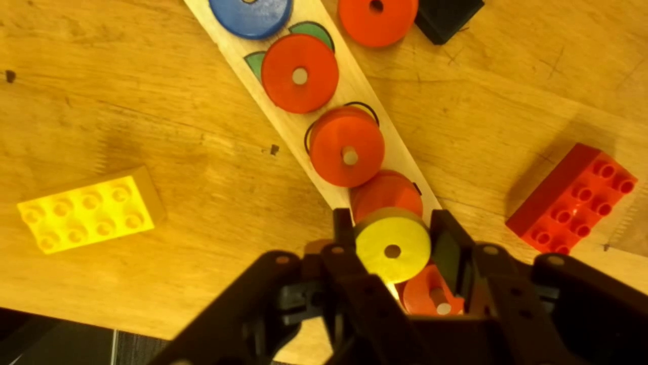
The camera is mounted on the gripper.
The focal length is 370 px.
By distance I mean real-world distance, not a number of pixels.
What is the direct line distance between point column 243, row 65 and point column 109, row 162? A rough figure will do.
10 cm
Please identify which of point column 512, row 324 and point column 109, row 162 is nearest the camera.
point column 512, row 324
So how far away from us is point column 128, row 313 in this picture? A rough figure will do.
25 cm
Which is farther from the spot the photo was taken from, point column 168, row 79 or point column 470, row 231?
point column 470, row 231
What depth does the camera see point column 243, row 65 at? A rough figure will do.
19 cm
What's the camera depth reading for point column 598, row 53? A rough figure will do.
20 cm
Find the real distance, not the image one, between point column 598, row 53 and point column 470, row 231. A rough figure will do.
12 cm
